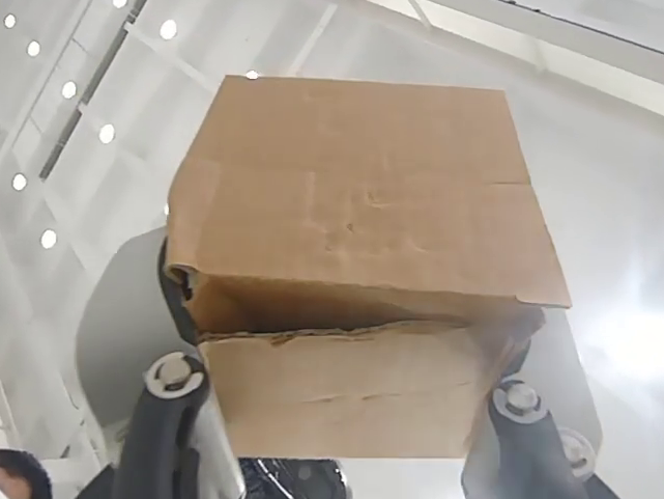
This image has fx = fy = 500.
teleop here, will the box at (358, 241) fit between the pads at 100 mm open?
Yes
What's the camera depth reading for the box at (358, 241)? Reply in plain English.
It's 100 mm away.
